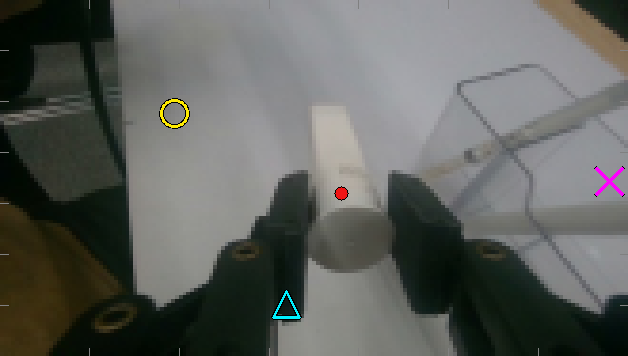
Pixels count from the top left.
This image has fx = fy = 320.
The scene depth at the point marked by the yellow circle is 0.27 m.
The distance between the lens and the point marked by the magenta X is 0.17 m.
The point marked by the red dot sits 0.09 m from the camera.
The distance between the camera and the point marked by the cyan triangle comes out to 0.08 m.
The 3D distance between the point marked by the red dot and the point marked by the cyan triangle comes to 0.03 m.
